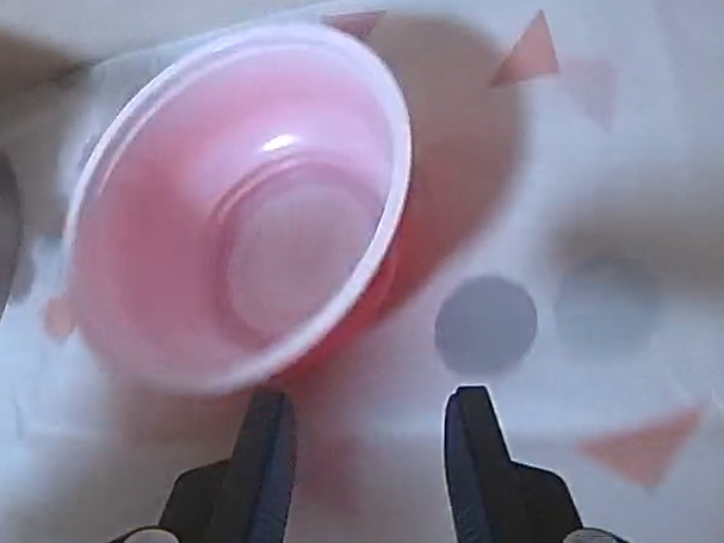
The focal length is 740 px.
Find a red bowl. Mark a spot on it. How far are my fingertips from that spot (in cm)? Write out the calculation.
Where the fingertips would meet: at (371, 411), depth ~ 12.9 cm
Red bowl: at (241, 205), depth ~ 25.7 cm
Ahead = object depth - fingertip depth = 25.7 - 12.9 = 12.8 cm
Right of the fingertips ~ -4.5 cm
Down from the fingertips ~ -3.7 cm
Straight-line distance = sqrt(ahead**2 + right**2 + down**2) = sqrt(12.8**2 + (-4.5)**2 + (-3.7)**2) = 14.1 cm
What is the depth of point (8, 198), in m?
0.33
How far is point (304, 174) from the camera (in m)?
0.26
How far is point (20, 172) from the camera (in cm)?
33.4
